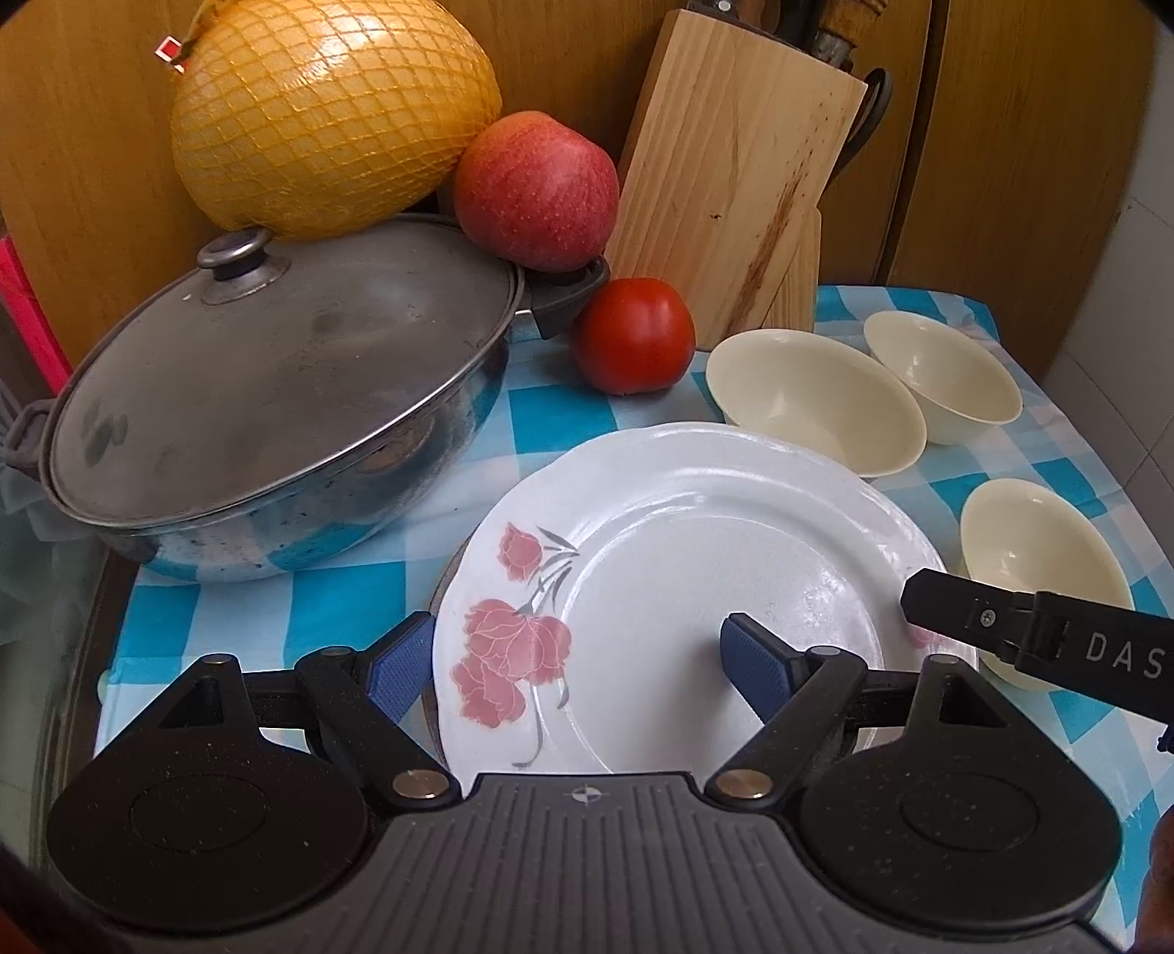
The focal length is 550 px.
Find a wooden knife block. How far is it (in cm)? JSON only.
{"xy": [734, 177], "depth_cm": 25.8}
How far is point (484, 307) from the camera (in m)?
0.219
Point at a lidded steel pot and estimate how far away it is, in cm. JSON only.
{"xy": [279, 390], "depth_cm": 17.3}
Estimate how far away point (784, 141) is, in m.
0.238
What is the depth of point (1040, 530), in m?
0.208
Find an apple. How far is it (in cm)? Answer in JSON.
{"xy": [536, 188], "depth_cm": 21.1}
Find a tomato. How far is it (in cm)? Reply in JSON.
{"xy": [635, 335], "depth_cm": 27.3}
